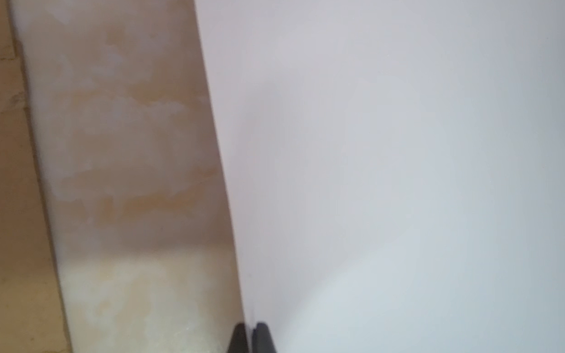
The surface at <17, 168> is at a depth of 12.7cm.
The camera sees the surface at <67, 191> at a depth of 13.3cm.
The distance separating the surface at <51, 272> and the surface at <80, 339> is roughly 3.2cm.
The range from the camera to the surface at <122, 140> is 14.0cm.
